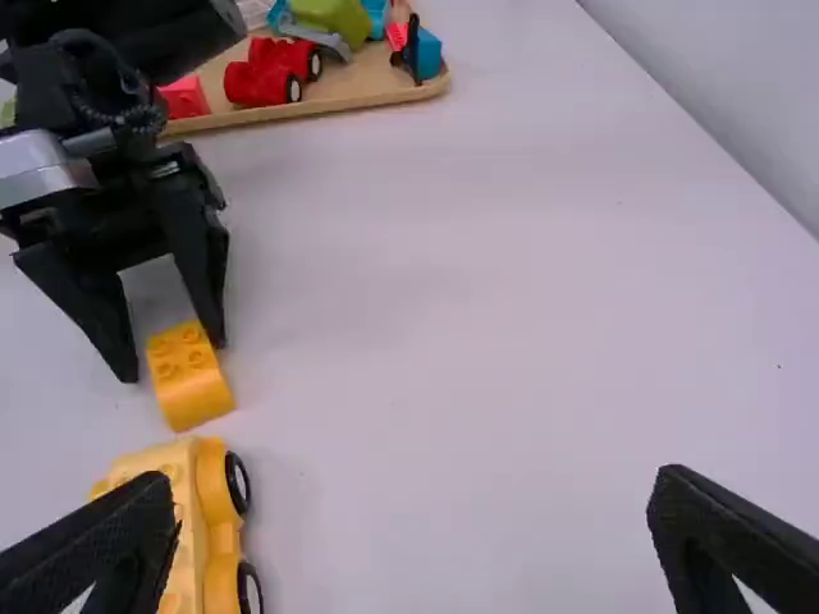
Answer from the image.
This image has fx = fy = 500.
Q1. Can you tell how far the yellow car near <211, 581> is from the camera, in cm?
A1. It's about 18.2 cm away.

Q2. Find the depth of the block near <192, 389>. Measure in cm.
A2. Somewhere near 24.8 cm.

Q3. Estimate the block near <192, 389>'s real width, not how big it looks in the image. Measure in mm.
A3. Roughly 32 mm.

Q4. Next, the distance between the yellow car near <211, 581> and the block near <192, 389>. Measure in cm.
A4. Close to 9.6 cm.

